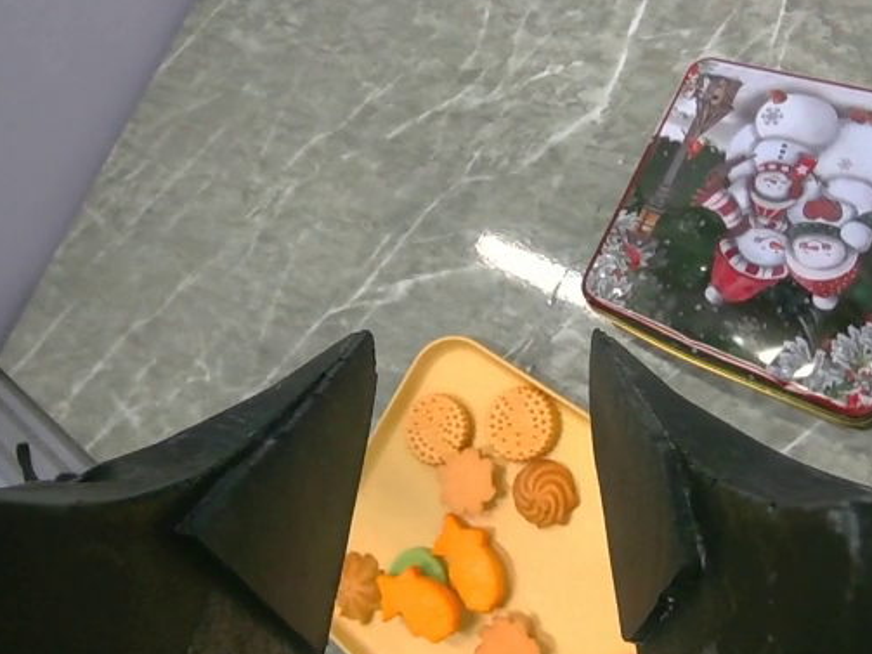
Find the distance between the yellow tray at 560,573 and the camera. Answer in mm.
About 421 millimeters.
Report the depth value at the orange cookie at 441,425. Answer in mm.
Looks like 464 millimeters.
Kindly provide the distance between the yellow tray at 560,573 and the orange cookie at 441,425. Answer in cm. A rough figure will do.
Somewhere around 12 centimeters.
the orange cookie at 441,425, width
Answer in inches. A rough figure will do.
The orange cookie at 441,425: about 2 inches.
